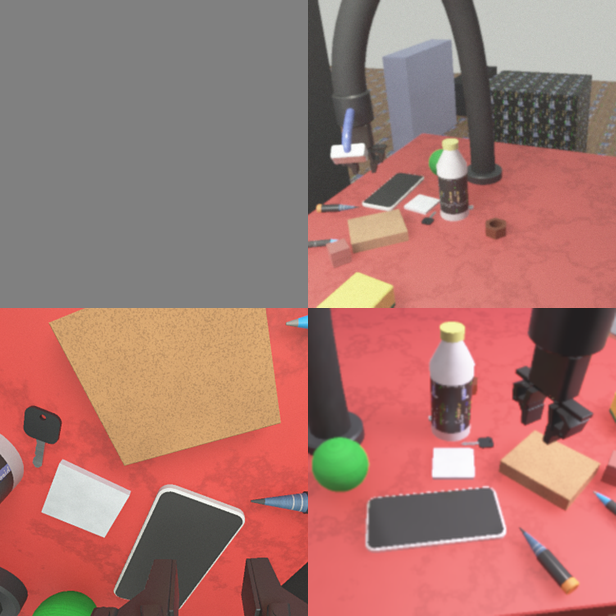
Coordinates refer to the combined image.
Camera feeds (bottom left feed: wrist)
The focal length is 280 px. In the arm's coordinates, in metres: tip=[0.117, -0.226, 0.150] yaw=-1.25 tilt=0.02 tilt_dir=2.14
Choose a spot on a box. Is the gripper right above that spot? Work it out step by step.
Box: at (172, 373)
Going straight down, the gripper lands at: (206, 448)
Offset right in the picture ~ -0.019 m
Offset up in the picture ~ 0.056 m
Picture right, in the arm's axes = (cos(yaw), sin(yaw)) = (cos(-1.25), sin(-1.25)) = (0.315, -0.949)
Picture up, in the arm's axes = (-sin(yaw), cos(yaw)) = (0.949, 0.315)
Move = offset right * picture right + offset up * picture up = -0.019 * (0.315, -0.949) + 0.056 * (0.949, 0.315) = (0.047, 0.036) m
New position = tip + move = (0.117, -0.226) + (0.047, 0.036) = (0.164, -0.190) m
Distance to move = sqrt(0.047**2 + 0.036**2) = 0.059 m
Lined up (within 0.02 m)? 0.059 >= 0.02, so no
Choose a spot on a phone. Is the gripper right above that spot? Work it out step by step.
Phone: at (181, 538)
Going straight down, the gripper lands at: (206, 448)
Offset right in the picture ~ -0.021 m
Offset up in the picture ~ -0.083 m
Picture right, in the arm's axes = (cos(yaw), sin(yaw)) = (cos(-1.25), sin(-1.25)) = (0.315, -0.949)
Picture up, in the arm's axes = (-sin(yaw), cos(yaw)) = (0.949, 0.315)
Move = offset right * picture right + offset up * picture up = -0.021 * (0.315, -0.949) + (-0.083) * (0.949, 0.315) = (-0.085, -0.006) m
New position = tip + move = (0.117, -0.226) + (-0.085, -0.006) = (0.032, -0.232) m
Distance to move = sqrt((-0.085)**2 + (-0.006)**2) = 0.085 m
Lined up (within 0.02 m)? 0.085 >= 0.02, so no
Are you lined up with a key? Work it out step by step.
Key: at (41, 430)
Going straight down, the gripper lands at: (206, 448)
Offset right in the picture ~ -0.113 m
Offset up in the picture ~ 0.016 m
Picture right, in the arm's axes = (cos(yaw), sin(yaw)) = (cos(-1.25), sin(-1.25)) = (0.315, -0.949)
Picture up, in the arm's axes = (-sin(yaw), cos(yaw)) = (0.949, 0.315)
Move = offset right * picture right + offset up * picture up = -0.113 * (0.315, -0.949) + 0.016 * (0.949, 0.315) = (-0.020, 0.112) m
New position = tip + move = (0.117, -0.226) + (-0.020, 0.112) = (0.097, -0.114) m
Distance to move = sqrt((-0.020)**2 + 0.112**2) = 0.114 m
Lined up (within 0.02 m)? 0.114 >= 0.02, so no
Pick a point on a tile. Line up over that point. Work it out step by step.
Tile: at (84, 499)
Going straight down, the gripper lands at: (206, 448)
Offset right in the picture ~ -0.097 m
Offset up in the picture ~ -0.042 m
Picture right, in the arm's axes = (cos(yaw), sin(yaw)) = (cos(-1.25), sin(-1.25)) = (0.315, -0.949)
Picture up, in the arm's axes = (-sin(yaw), cos(yaw)) = (0.949, 0.315)
Move = offset right * picture right + offset up * picture up = -0.097 * (0.315, -0.949) + (-0.042) * (0.949, 0.315) = (-0.070, 0.079) m
New position = tip + move = (0.117, -0.226) + (-0.070, 0.079) = (0.047, -0.147) m
Distance to move = sqrt((-0.070)**2 + 0.079**2) = 0.106 m
Lined up already (within 0.02 m)? 0.106 >= 0.02, so no
